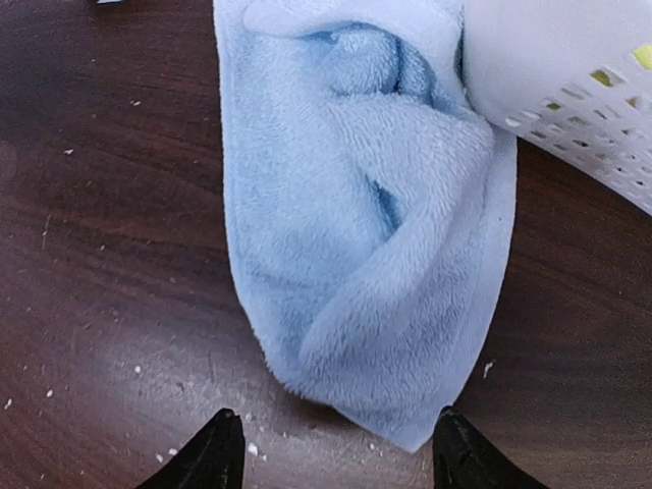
Question: Up or down in the image: which way must the blue towel at (370,187) move to reach the white basket at (557,70)?
A. down
B. up
Answer: B

Question: Does the white basket at (557,70) have to shift right or left so it's in the horizontal middle of the photo?
A. right
B. left
Answer: B

Question: Keeping the white basket at (557,70) where it is, which way must the blue towel at (370,187) be moved to reach it, right or left?
A. right
B. left
Answer: A

Question: camera-relative depth of the white basket at (557,70) versus the blue towel at (370,187): closer or farther?
A. farther
B. closer
Answer: B

